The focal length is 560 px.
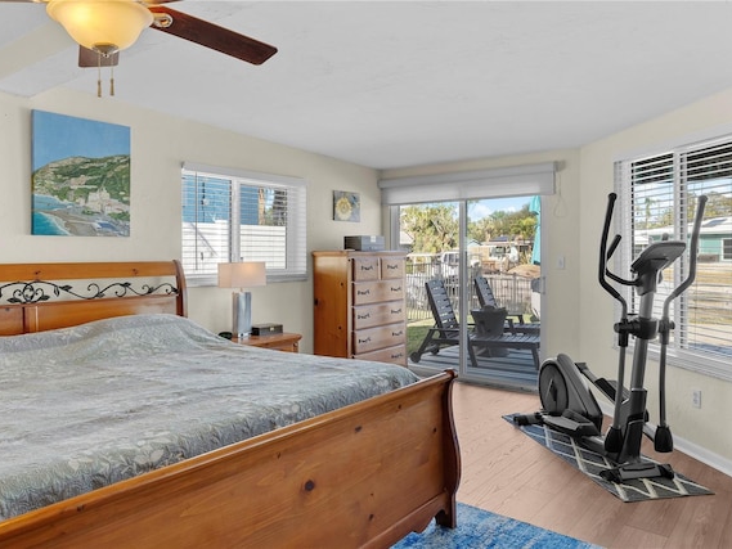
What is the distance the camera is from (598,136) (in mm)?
4476

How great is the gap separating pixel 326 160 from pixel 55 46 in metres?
2.97

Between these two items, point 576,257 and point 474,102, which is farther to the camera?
point 576,257

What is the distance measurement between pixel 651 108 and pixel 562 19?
166cm

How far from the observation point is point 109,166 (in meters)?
3.68

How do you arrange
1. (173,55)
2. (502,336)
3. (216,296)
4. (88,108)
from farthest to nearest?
1. (502,336)
2. (216,296)
3. (88,108)
4. (173,55)

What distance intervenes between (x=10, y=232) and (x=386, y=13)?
2475mm

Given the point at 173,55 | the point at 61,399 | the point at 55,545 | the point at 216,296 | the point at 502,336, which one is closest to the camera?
the point at 55,545

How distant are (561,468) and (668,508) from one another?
0.64 meters

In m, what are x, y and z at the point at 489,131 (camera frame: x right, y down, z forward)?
(0.97, -1.12, 4.37)

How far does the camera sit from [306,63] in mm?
2986

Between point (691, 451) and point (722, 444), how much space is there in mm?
259

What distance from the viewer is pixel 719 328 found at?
3433mm

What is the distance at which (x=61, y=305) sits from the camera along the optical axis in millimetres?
3380

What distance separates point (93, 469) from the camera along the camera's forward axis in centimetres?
145

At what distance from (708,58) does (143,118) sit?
3425 mm

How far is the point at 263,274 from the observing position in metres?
4.37

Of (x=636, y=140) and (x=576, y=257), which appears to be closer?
(x=636, y=140)

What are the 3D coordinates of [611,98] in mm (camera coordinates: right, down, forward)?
(1531, -1098, 3464)

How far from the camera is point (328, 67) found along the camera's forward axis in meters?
3.04

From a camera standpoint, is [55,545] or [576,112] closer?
[55,545]

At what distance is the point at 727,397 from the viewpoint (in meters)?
3.25

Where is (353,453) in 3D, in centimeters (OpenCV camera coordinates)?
(-5, 66, 206)
